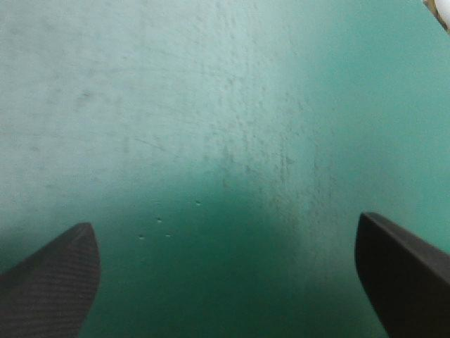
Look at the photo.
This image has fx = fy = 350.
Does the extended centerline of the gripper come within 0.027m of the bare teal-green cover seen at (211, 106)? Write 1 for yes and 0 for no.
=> 1
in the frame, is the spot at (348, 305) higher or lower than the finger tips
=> lower
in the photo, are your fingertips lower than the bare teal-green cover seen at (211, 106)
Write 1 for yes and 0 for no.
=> 1
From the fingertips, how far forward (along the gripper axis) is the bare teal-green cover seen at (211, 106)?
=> 14cm
